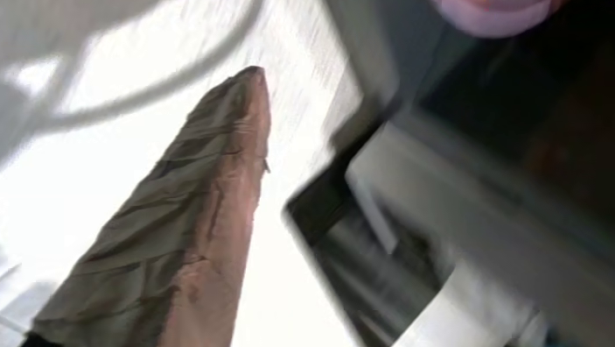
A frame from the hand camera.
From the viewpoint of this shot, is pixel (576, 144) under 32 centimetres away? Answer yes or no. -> yes
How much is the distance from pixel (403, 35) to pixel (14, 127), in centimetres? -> around 15 centimetres
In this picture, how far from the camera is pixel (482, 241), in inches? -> around 10 inches
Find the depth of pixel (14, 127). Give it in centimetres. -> around 22 centimetres
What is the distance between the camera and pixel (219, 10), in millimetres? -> around 240 millimetres
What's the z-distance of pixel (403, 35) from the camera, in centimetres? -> around 23 centimetres
